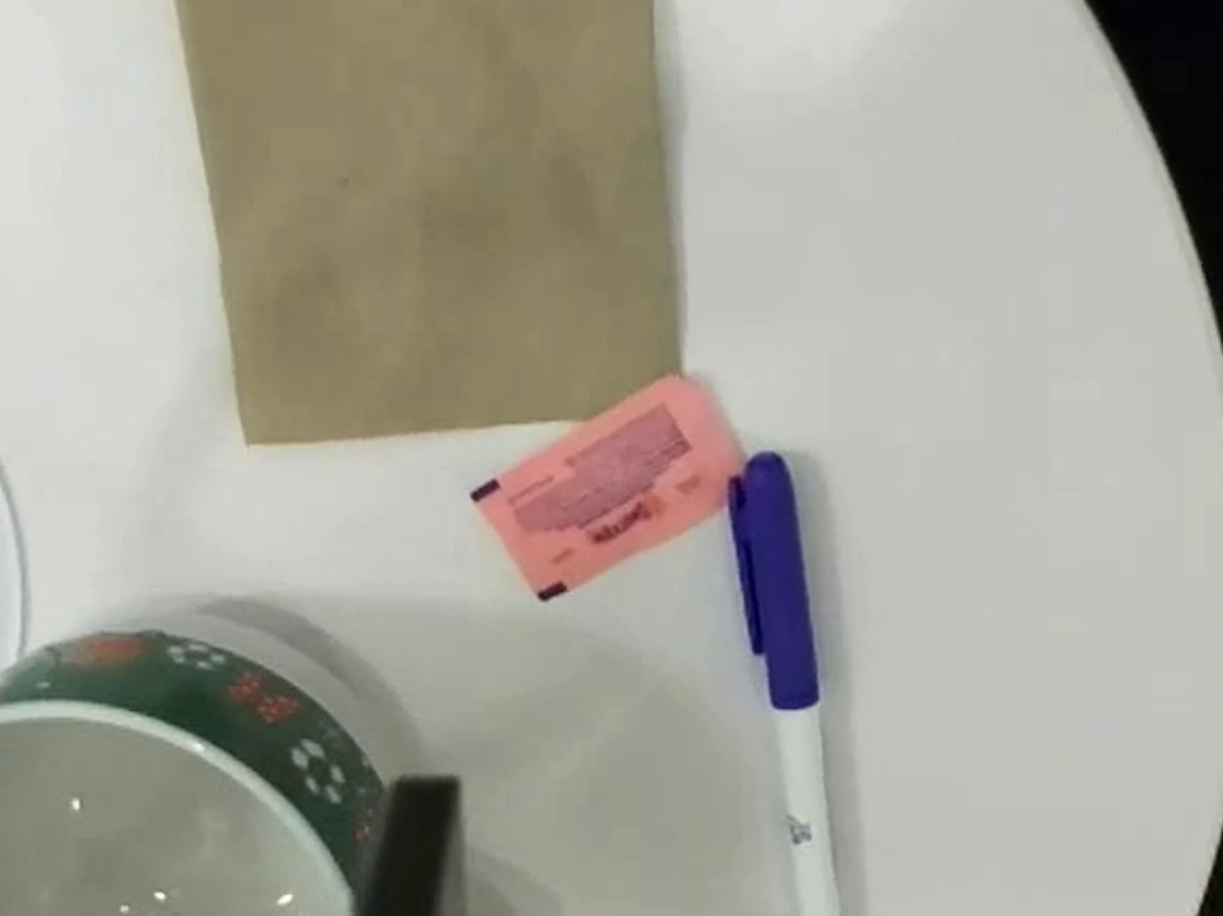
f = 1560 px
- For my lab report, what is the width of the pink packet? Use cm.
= 3.4
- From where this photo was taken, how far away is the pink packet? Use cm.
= 37.8
